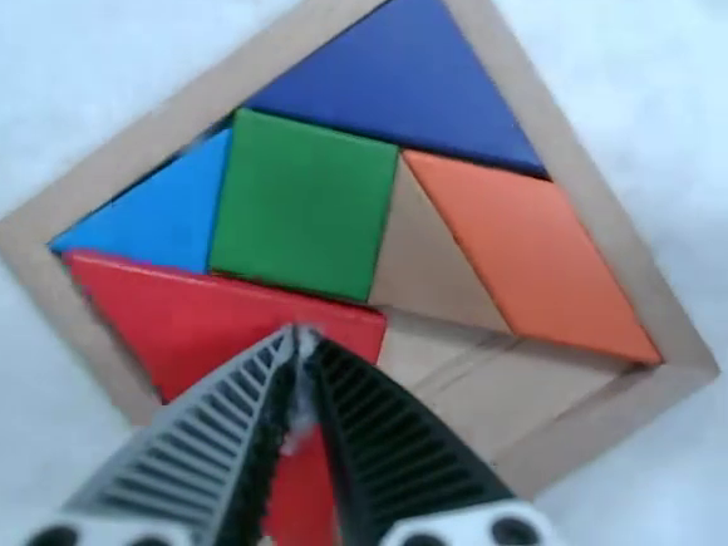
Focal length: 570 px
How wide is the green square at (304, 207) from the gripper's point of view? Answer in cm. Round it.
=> Approximately 3 cm.
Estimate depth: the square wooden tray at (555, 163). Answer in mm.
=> Approximately 115 mm.
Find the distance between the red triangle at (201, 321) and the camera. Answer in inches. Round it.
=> Approximately 5 in.
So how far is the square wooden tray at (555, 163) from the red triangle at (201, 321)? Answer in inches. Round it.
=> Approximately 3 in.
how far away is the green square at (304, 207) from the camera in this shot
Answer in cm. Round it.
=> Approximately 12 cm.
